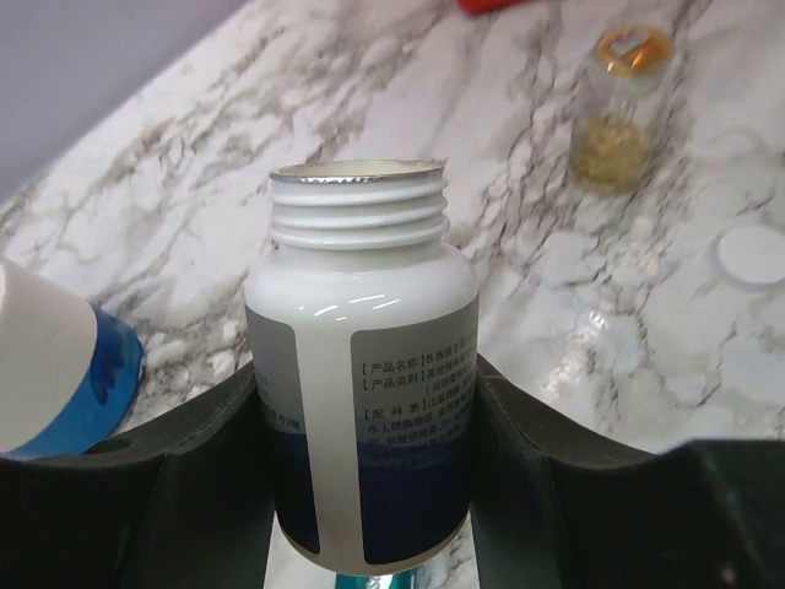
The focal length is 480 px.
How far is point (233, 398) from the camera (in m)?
0.102
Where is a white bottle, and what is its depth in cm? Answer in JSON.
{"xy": [361, 309], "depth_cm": 8.3}
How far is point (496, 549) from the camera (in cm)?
9.3
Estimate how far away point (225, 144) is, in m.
0.428
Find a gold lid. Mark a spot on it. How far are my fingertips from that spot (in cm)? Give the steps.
Where the fingertips would meet: at (375, 361), depth ≈ 14.9 cm
Gold lid: at (631, 52), depth ≈ 24.3 cm
Ahead = object depth - fingertip depth = 24.3 - 14.9 = 9.4 cm
Right of the fingertips ≈ 12.7 cm
Down from the fingertips ≈ -14.5 cm
Total distance = √(ahead² + right² + down²) = √(9.4² + 12.7² + (-14.5)²) = 21.4 cm
